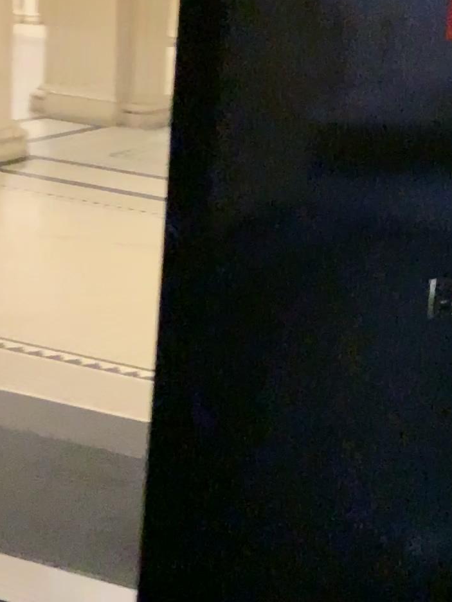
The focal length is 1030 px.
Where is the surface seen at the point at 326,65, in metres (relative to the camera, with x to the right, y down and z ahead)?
(0.16, -0.37, 1.58)

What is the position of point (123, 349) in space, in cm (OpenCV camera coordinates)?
(-38, 18, 392)

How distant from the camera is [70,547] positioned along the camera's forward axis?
2636 millimetres

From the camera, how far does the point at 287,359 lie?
1.73m

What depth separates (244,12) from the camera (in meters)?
1.60

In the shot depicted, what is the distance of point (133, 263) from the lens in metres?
4.90

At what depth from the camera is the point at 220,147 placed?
1.68 metres

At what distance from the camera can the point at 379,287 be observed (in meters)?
1.64

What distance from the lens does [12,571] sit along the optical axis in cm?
251

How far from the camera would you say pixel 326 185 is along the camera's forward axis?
163 cm

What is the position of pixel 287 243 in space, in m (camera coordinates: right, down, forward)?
(0.10, -0.09, 1.68)

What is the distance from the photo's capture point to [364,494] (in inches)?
68.8
